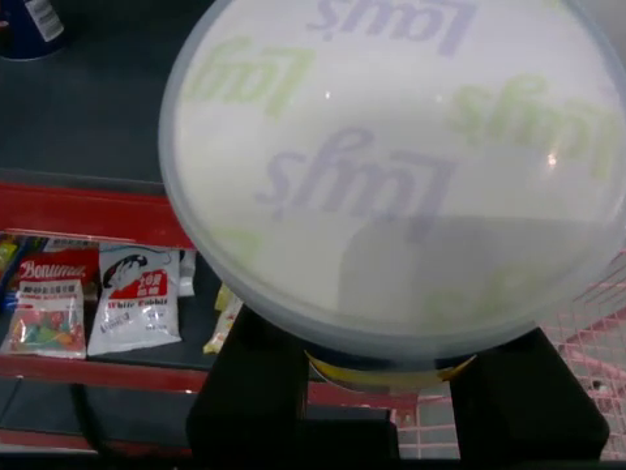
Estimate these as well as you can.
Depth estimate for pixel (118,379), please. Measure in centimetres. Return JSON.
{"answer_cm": 68.8}
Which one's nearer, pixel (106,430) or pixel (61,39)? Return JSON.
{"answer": "pixel (61,39)"}
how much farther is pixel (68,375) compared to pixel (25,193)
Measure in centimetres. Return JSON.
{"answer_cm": 37.6}
